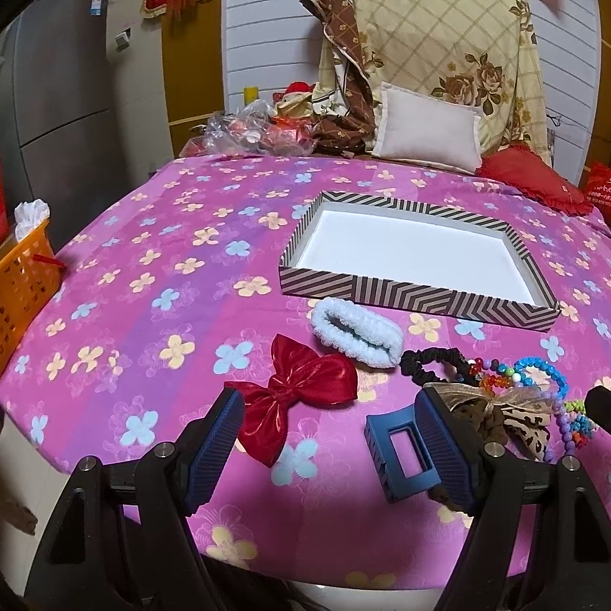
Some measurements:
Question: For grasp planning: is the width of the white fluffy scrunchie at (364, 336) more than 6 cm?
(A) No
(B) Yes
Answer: (A)

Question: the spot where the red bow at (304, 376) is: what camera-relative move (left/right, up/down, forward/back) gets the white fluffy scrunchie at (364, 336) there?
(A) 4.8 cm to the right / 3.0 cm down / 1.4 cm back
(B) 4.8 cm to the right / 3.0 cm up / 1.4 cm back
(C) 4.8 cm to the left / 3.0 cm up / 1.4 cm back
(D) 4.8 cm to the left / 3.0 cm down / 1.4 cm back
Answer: (D)

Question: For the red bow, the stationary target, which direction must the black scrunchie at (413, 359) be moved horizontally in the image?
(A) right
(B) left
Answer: (B)

